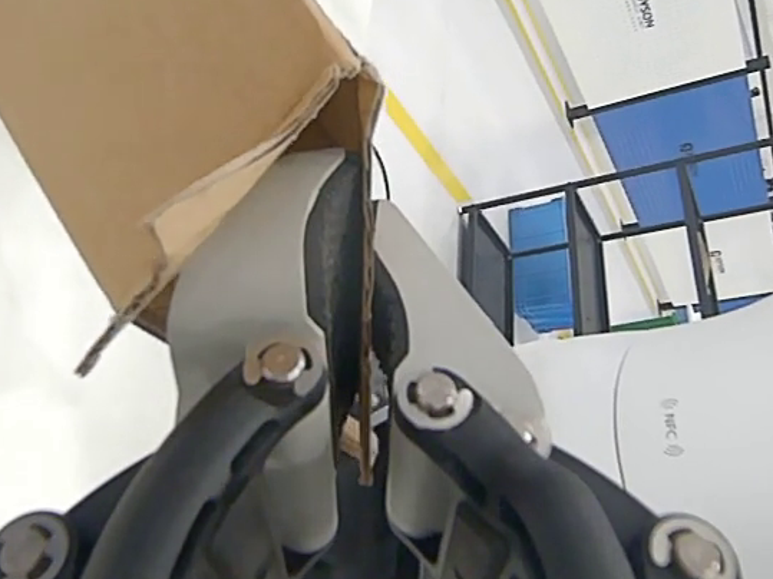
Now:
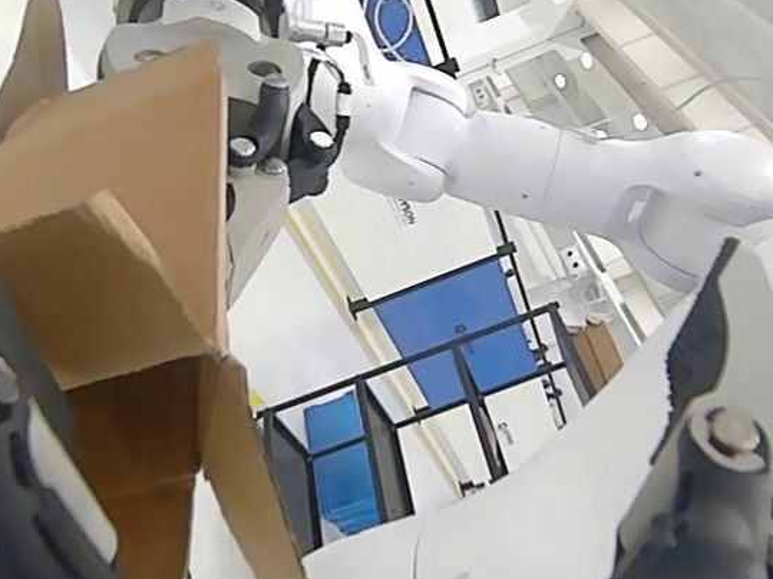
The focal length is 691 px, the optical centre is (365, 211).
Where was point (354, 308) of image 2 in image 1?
[572, 115]
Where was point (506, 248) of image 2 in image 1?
[758, 63]
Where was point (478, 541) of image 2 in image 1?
[688, 371]
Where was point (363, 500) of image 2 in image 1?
[558, 304]
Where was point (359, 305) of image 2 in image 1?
[577, 112]
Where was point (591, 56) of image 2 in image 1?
out of view
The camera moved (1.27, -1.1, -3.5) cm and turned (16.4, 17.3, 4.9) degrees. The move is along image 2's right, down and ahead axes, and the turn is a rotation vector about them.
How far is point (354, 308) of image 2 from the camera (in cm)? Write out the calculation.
Match in image 1: (572, 115)
Lens distortion: small
Corrected for the turn = (572, 115) rotated by (-16.4, -17.3, -4.9) degrees = (356, 307)
Parallax in x = 356 - 354 = 2 px, too small to triangulate
Estimated depth ≈ 408.1 cm
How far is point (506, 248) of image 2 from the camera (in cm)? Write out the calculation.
Match in image 1: (758, 63)
Lens distortion: too large to triangulate
Estimated depth ≈ 410.1 cm
